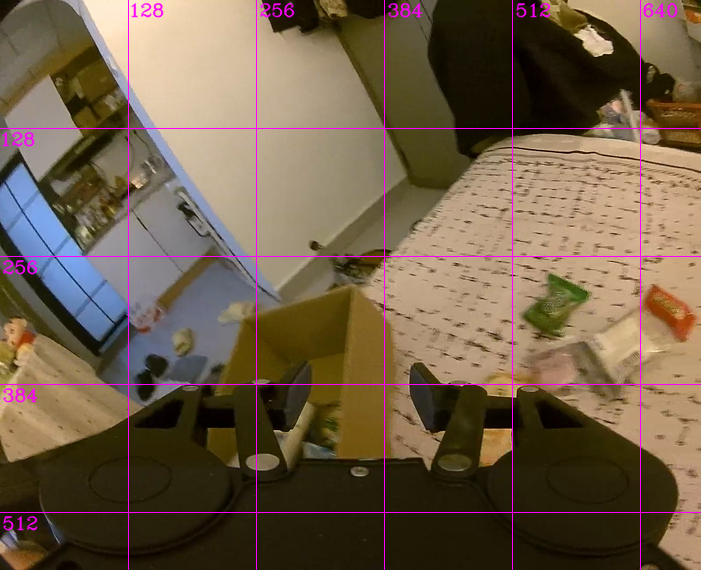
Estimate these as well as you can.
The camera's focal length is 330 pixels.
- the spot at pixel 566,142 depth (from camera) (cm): 45.8
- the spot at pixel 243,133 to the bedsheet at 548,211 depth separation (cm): 73.2
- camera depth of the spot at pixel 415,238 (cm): 47.5
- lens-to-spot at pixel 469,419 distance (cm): 7.1
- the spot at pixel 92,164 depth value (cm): 182.7
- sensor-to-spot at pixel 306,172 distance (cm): 132.1
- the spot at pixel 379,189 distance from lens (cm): 156.8
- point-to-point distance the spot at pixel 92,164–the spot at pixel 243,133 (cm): 188.8
